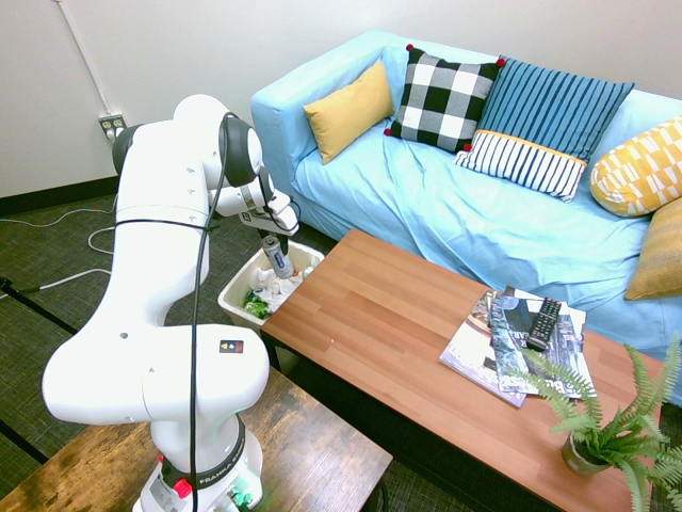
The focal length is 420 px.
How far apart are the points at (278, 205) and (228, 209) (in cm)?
14.9
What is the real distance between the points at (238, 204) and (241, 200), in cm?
1.3
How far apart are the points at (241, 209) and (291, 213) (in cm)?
16.2
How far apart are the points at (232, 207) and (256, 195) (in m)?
0.063
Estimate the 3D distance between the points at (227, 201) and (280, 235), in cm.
24.6
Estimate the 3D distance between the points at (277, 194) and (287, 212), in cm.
5.6
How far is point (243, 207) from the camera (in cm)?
102.7
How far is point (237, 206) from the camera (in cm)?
101.8
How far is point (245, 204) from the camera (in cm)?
102.1
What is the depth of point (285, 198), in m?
1.138
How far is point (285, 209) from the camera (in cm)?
114.3
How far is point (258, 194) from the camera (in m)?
1.015
